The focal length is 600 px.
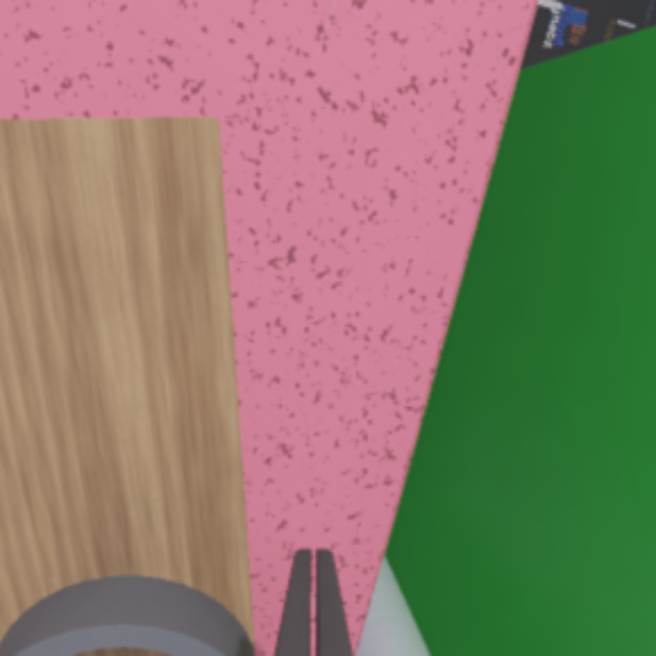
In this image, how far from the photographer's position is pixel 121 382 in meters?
0.173

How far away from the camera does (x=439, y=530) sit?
36.31 inches

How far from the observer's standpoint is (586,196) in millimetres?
735

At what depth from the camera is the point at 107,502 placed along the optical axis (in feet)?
0.592

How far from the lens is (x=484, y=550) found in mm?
783

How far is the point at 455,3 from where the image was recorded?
169 millimetres

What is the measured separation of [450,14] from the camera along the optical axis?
169 mm
